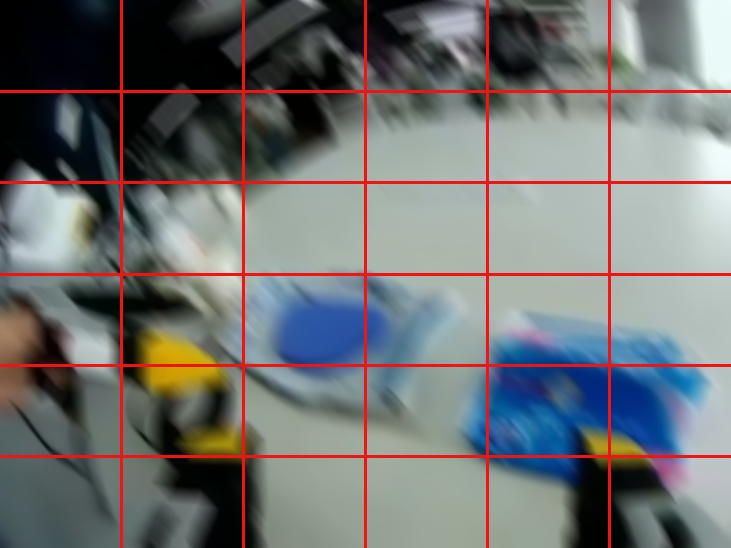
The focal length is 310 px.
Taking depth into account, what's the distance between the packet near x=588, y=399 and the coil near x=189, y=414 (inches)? 12.7 in
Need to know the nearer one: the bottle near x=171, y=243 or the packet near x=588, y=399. the packet
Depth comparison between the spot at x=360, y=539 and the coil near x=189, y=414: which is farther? the coil near x=189, y=414
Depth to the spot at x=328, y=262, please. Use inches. 14.4 in
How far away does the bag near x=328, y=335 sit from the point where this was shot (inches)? 9.7 in
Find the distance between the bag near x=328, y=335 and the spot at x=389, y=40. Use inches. 143.8 in
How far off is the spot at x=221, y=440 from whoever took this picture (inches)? 3.5 in
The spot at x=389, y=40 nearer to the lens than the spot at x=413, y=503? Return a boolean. false
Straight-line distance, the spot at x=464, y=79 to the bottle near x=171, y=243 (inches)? 118.3 in
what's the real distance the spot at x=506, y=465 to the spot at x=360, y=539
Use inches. 3.6 in
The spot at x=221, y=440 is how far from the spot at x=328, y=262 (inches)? 11.2 in
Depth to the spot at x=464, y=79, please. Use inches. 95.5 in
